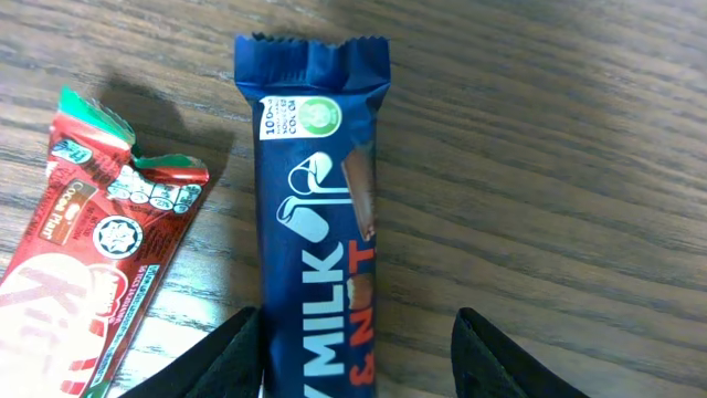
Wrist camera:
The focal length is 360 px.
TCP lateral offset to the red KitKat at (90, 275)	Left: 58 mm.
